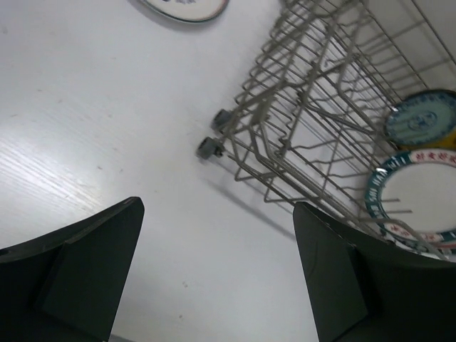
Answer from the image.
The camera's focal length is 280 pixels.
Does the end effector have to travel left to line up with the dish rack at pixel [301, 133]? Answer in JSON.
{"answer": false}

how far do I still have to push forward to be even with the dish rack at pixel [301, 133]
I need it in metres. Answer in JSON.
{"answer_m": 0.310}

